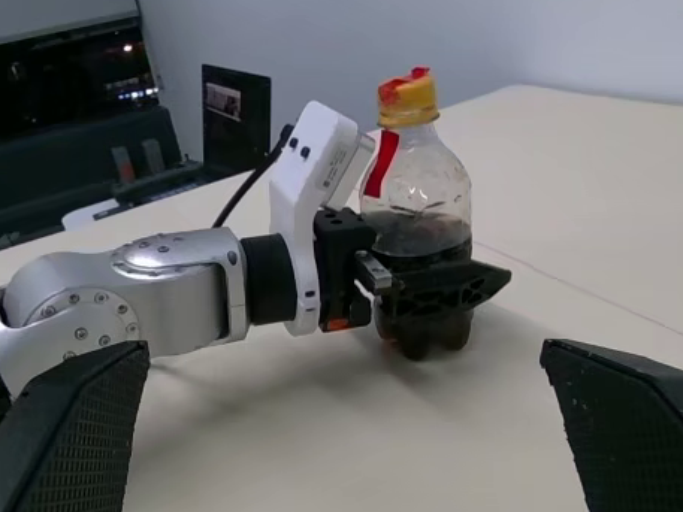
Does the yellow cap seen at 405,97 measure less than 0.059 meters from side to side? Yep.
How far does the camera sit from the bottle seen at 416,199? 0.317 meters.
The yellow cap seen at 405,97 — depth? 0.297 meters.
